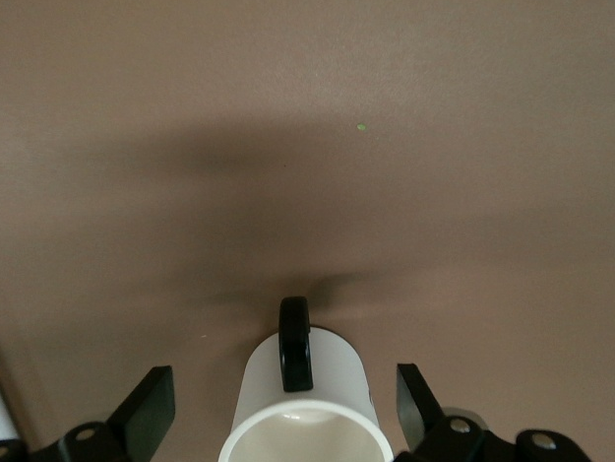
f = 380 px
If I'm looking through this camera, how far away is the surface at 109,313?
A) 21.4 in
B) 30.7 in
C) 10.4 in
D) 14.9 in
C

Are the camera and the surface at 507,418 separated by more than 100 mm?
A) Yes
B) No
A

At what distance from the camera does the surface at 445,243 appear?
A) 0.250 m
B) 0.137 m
A

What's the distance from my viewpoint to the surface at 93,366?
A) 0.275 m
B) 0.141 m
A

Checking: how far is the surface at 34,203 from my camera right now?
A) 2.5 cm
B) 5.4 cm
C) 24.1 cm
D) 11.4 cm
C

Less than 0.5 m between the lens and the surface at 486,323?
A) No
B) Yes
B

